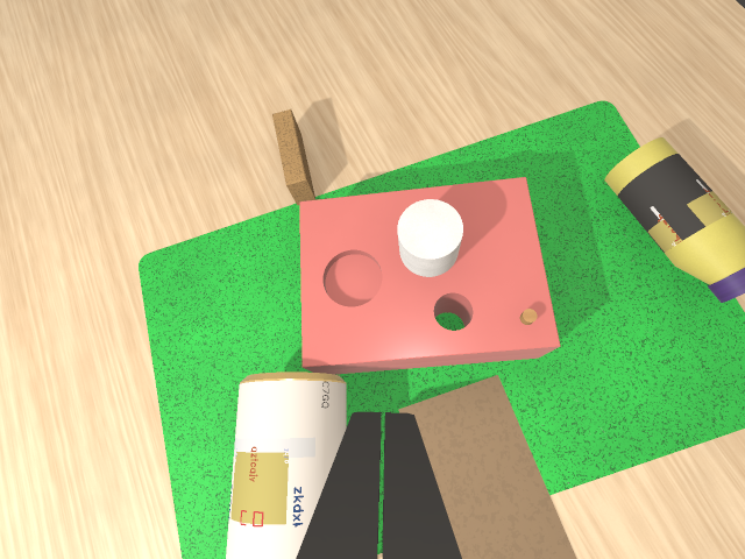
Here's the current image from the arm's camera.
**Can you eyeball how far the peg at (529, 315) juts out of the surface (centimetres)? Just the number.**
0.7

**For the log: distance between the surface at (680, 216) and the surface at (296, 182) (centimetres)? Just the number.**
25.8

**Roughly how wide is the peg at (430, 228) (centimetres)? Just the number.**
3.7

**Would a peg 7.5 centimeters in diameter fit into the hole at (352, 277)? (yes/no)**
no

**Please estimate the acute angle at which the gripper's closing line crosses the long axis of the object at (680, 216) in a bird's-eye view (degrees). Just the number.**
61

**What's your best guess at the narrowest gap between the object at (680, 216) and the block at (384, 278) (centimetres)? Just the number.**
6.6

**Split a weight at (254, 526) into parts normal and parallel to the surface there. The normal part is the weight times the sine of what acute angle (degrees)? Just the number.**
74

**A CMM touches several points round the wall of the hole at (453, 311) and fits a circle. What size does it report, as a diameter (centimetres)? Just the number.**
2.3

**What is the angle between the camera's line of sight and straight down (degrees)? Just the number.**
19

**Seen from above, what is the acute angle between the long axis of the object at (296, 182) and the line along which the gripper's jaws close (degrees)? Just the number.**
75

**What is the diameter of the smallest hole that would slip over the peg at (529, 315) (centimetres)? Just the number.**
0.8

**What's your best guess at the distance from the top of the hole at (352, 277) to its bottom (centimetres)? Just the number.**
0.8

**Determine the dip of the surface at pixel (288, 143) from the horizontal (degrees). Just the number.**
0

